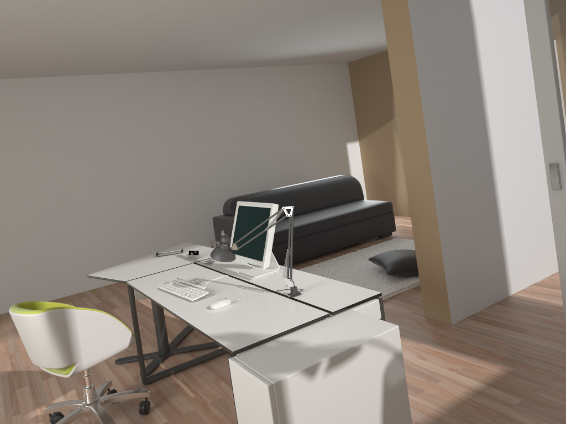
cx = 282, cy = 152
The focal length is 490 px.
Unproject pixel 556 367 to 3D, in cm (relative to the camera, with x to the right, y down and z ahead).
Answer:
(153, 121, 273)

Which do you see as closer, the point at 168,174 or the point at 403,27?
the point at 403,27

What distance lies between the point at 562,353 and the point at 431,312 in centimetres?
92

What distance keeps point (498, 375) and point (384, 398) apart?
3.93 ft

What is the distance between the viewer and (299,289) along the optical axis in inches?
101

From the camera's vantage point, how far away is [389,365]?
193 centimetres

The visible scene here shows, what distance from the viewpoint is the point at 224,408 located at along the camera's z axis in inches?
110

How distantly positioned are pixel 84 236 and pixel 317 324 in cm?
463

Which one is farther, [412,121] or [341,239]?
[341,239]

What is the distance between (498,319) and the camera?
3.46 m

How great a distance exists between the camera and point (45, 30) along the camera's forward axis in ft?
12.8

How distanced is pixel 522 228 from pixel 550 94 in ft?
5.30

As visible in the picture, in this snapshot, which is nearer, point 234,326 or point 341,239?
point 234,326

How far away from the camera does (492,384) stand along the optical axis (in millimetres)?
2654

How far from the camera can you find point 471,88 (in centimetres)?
375

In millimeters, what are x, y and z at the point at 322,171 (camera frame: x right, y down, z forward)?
(643, 327, 7920)

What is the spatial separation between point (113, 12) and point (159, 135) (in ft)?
9.69

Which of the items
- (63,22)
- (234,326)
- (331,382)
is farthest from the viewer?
(63,22)

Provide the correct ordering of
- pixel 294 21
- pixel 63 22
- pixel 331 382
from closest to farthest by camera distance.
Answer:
pixel 331 382 → pixel 63 22 → pixel 294 21

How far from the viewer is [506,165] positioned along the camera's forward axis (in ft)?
12.9

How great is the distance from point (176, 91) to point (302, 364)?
5389 mm

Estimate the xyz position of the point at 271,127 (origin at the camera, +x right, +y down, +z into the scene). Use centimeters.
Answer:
(-17, -37, 745)

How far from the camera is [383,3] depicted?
3611 mm
